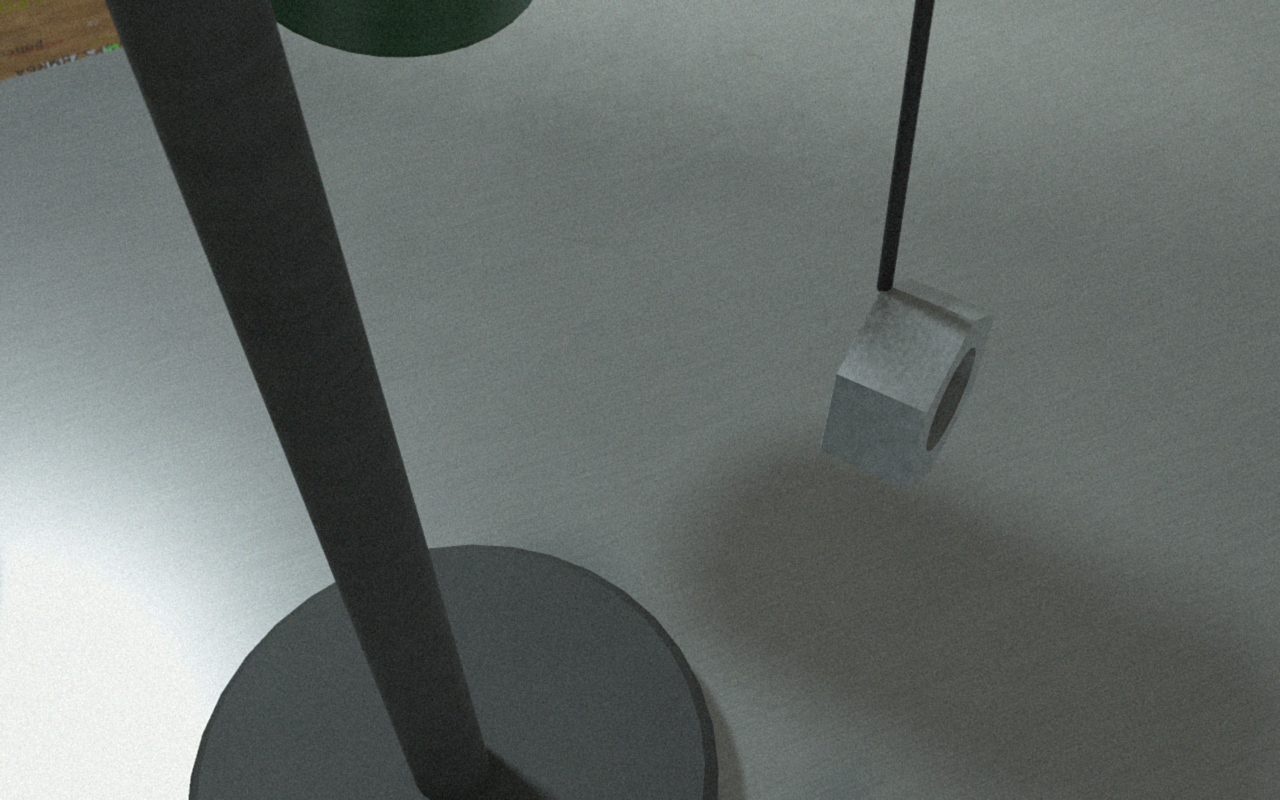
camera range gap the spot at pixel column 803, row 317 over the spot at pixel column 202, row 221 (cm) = 24.0
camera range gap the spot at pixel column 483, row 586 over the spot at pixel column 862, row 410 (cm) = 9.9
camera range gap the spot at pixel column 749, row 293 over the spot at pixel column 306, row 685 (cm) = 8.3
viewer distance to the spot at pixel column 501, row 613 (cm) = 35.5
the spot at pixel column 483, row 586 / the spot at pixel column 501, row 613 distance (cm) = 0.9
